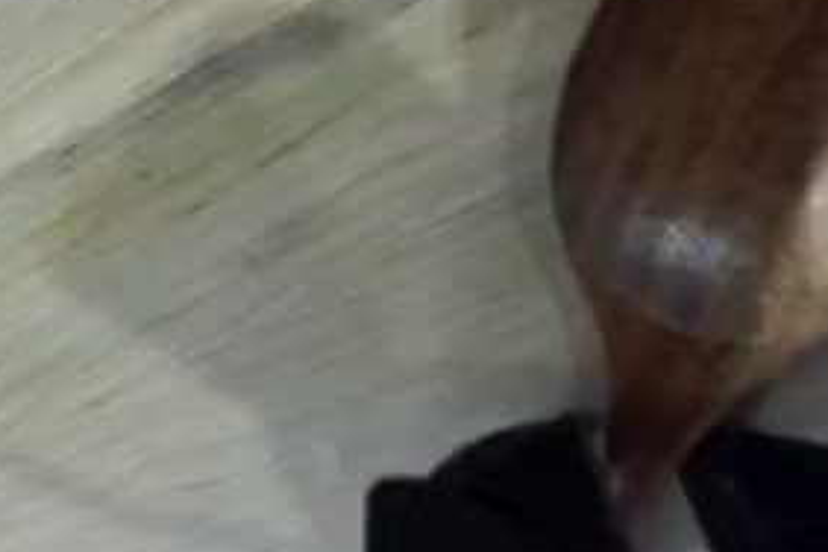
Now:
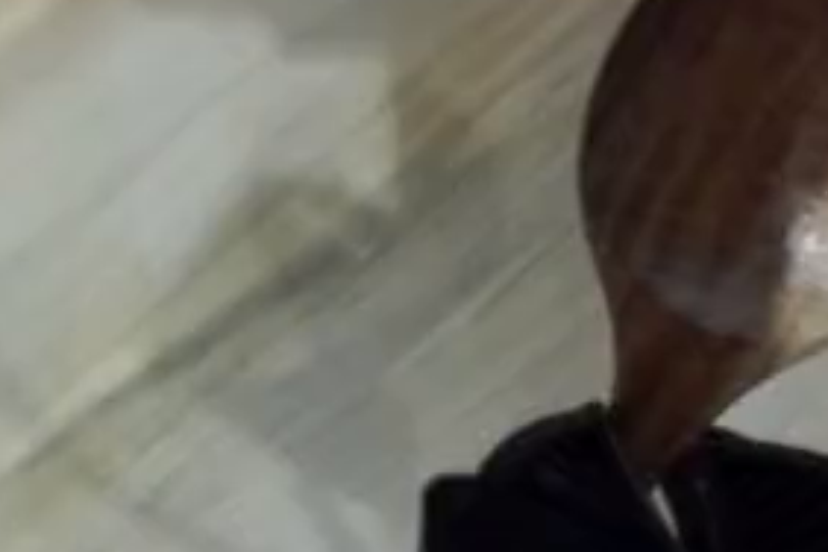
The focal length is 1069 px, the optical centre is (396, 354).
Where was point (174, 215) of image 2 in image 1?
out of view
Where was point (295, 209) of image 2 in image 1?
out of view
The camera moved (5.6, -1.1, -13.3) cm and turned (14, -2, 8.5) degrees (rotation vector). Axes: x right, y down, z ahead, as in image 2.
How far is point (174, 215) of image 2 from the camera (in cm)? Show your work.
Match in image 1: out of view, so can't triangulate
Estimated depth ≈ 30.6 cm
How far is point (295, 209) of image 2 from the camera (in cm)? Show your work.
Match in image 1: out of view, so can't triangulate
Estimated depth ≈ 30.6 cm
